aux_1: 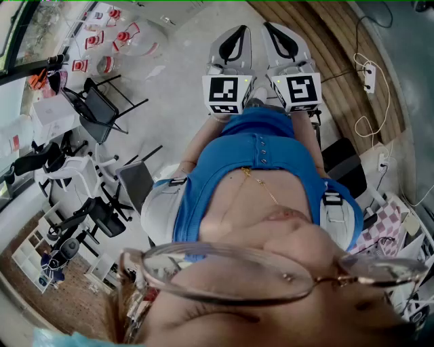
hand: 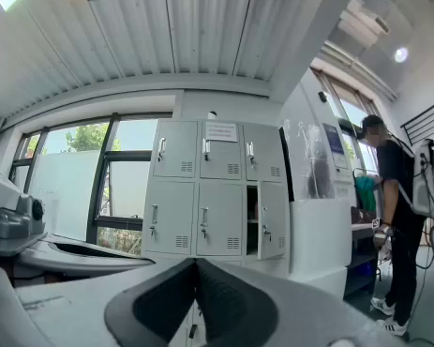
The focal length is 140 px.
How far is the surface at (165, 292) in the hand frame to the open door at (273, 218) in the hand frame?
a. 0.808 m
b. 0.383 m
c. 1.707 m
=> a. 0.808 m
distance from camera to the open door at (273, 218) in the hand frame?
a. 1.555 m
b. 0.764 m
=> b. 0.764 m
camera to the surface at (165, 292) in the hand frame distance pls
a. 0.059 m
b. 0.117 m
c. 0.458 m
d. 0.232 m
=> a. 0.059 m
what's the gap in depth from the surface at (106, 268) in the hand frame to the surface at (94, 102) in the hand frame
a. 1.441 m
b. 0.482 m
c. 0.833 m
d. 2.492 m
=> a. 1.441 m
